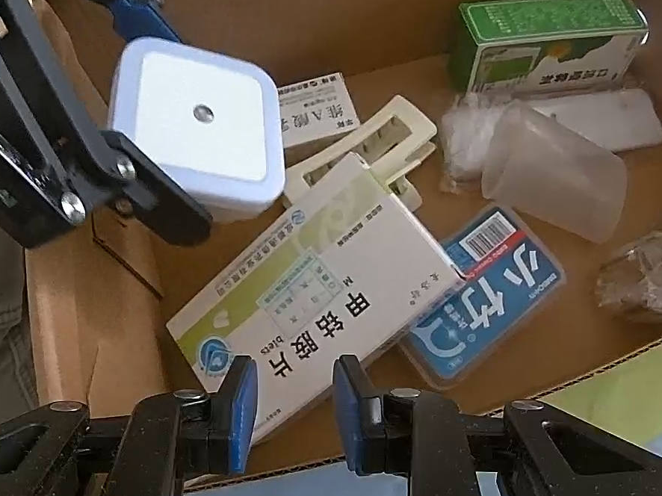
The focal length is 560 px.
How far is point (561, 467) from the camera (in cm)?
6.7
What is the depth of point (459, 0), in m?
0.29
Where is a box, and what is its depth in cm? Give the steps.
Location: (340, 276)
Edges: (254, 241), (358, 355)
Apparent size = sqrt((358 - 254)**2 + (355 - 241)**2) = 154 px
True size ~ 6.7 cm
Distance from the camera = focal length * true size / apparent size = 560 * 6.7 / 154 = 24.4 cm
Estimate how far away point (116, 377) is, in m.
0.20
